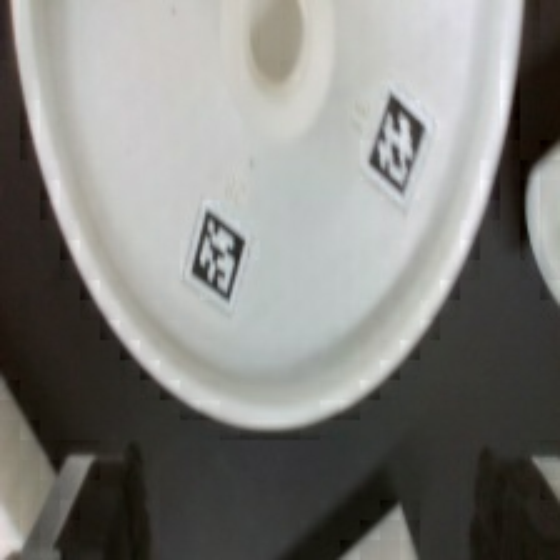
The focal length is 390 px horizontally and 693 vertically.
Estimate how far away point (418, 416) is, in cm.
21.7
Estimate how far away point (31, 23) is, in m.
0.154
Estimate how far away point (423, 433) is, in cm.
22.0
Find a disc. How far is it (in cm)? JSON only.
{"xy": [268, 203], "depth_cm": 18.5}
